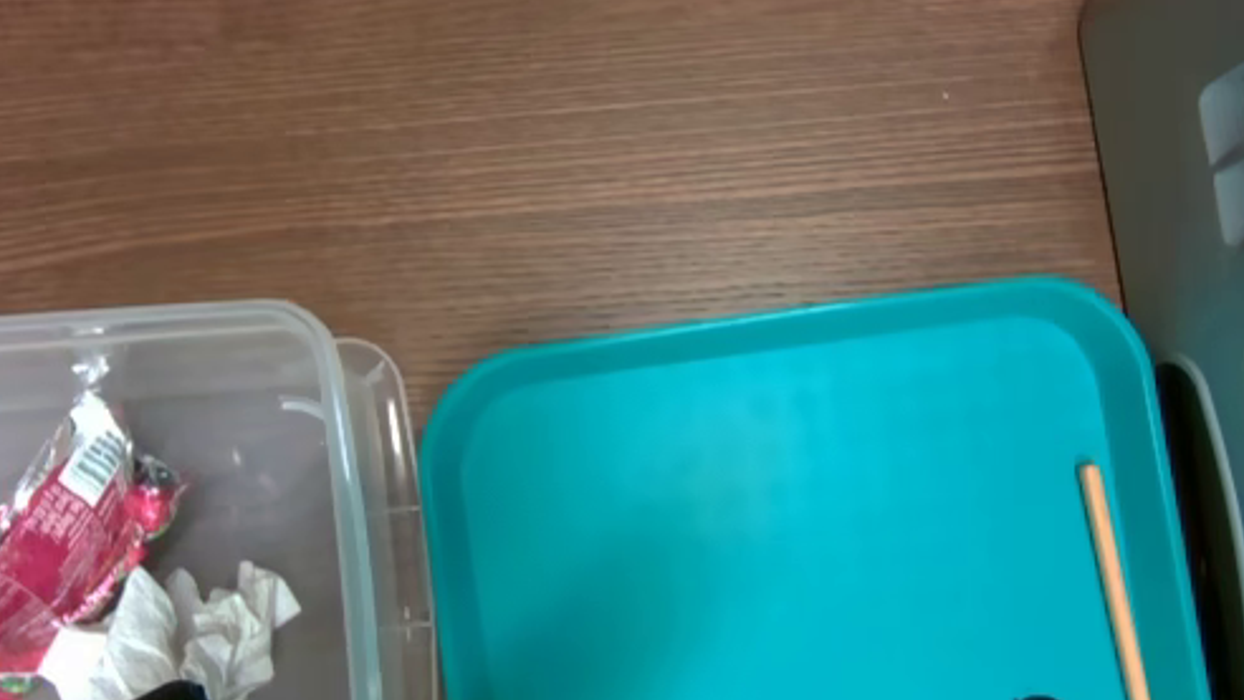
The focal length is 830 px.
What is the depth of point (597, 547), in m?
0.339
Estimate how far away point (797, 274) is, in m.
0.351
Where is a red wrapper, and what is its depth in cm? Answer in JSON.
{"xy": [49, 549], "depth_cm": 29.8}
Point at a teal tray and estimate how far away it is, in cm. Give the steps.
Position in the image: (769, 585)
Endpoints: (443, 662), (1181, 559)
Apparent size = √((1181 − 443)² + (662 − 559)²) = 745 px
Actual size ≈ 30.3 cm
Distance from the camera = focal length × actual size / apparent size = 830 × 30.3 / 745 = 33.8 cm
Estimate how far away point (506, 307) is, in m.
0.346
